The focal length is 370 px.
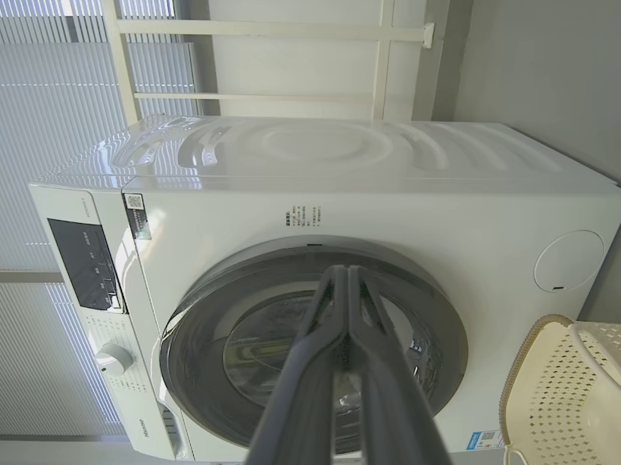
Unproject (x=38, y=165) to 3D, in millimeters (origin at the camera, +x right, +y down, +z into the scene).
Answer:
(-1013, -250, 1437)

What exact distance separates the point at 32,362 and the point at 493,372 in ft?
7.320

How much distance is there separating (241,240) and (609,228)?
0.506 m

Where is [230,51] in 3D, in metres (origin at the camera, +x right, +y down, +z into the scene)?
(-0.235, -0.538, 1.100)

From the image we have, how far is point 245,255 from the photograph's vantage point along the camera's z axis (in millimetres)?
483

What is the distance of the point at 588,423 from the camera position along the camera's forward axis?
0.553 meters

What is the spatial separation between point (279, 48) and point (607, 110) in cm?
86.7

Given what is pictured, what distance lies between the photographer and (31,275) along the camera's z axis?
1704 millimetres

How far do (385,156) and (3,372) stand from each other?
2.419 meters

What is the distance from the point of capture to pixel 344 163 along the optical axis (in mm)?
525

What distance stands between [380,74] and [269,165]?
73.4 centimetres

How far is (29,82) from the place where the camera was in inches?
51.15

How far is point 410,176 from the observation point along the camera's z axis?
494 millimetres

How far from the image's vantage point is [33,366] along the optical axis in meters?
2.009

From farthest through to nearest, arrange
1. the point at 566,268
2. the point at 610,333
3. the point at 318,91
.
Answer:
the point at 318,91, the point at 566,268, the point at 610,333

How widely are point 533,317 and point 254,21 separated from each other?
1009 millimetres

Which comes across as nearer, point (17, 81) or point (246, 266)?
point (246, 266)

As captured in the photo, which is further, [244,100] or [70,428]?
[70,428]

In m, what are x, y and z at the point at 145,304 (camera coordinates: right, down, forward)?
(-0.231, 0.100, 0.548)

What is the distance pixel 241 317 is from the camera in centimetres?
52.7

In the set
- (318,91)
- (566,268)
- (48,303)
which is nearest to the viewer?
(566,268)

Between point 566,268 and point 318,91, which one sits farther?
point 318,91

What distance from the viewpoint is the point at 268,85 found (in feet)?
3.778
